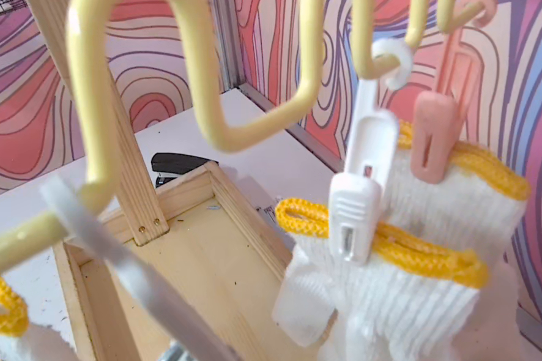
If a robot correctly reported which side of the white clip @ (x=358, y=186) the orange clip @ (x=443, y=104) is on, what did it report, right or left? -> Right
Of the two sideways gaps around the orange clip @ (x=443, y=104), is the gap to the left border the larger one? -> Yes
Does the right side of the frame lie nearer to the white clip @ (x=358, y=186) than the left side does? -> Yes
